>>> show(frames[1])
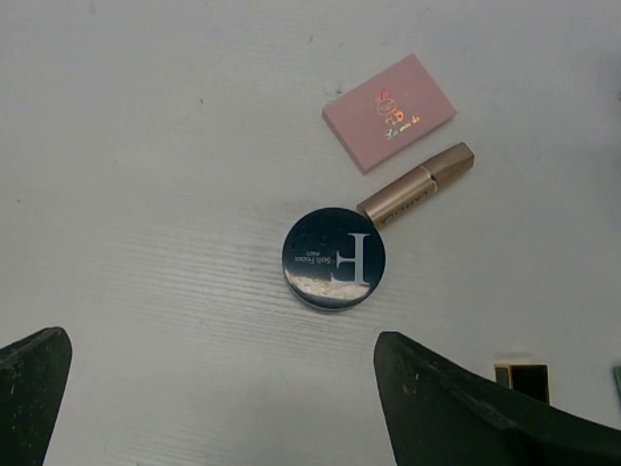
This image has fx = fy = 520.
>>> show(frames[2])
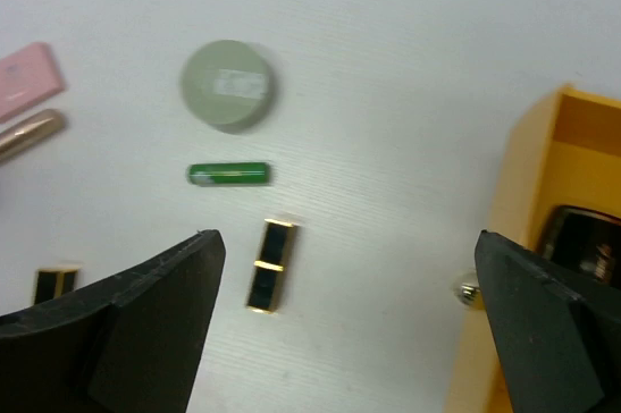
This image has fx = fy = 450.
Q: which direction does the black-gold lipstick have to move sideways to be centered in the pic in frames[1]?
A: left
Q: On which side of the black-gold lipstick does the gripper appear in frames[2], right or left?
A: right
